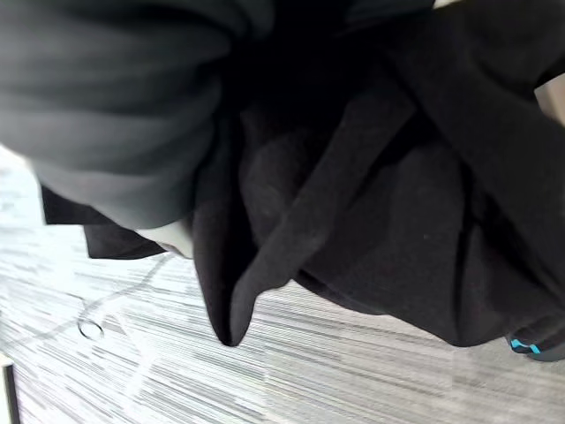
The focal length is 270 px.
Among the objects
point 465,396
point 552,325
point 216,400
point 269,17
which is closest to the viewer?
point 269,17

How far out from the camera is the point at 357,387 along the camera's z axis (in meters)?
0.64

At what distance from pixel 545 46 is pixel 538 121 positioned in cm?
5.1

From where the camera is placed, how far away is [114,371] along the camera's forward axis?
1.07 metres

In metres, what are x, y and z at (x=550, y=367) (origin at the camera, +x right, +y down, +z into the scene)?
(0.509, 0.268, 0.478)

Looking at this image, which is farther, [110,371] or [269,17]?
[110,371]

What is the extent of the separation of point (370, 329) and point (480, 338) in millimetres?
588

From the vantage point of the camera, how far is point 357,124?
79 millimetres

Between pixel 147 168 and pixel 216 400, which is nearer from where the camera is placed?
pixel 147 168

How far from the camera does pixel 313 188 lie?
7.6cm

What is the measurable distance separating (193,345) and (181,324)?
0.274 ft

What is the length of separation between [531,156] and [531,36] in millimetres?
49

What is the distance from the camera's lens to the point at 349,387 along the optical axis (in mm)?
648

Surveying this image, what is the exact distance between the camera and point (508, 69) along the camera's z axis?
0.293ft

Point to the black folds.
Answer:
[371, 202]

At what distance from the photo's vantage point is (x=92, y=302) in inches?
45.48

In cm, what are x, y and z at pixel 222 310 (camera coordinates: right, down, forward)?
(-1.7, 2.9, 8.8)

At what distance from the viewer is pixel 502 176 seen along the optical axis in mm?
79
